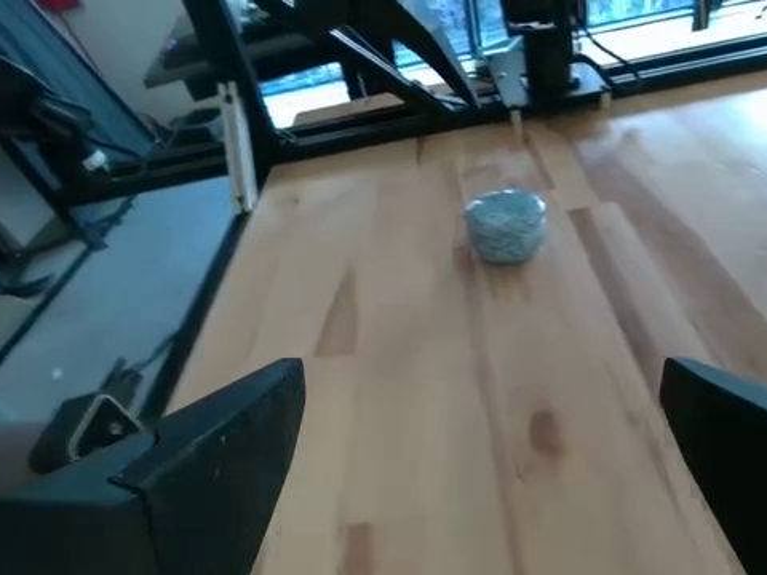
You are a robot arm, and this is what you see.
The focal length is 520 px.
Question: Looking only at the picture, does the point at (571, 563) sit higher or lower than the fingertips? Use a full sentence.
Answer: In the picture, the point at (571, 563) appears lower than the fingertips.

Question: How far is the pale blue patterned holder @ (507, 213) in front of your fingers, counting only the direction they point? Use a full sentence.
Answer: The forward offset of the pale blue patterned holder @ (507, 213) from the gripper's fingertips along the gripper's axis is 30.0 centimetres.

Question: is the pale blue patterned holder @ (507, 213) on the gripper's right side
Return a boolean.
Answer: true

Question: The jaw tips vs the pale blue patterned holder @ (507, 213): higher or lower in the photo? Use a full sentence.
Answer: The jaw tips are lower in the photo.

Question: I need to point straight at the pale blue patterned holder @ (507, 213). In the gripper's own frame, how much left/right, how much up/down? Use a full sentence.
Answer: The in-plane displacement from the gripper axis to the pale blue patterned holder @ (507, 213) amounts to 3.7 centimetres to the right and 2.9 centimetres down.

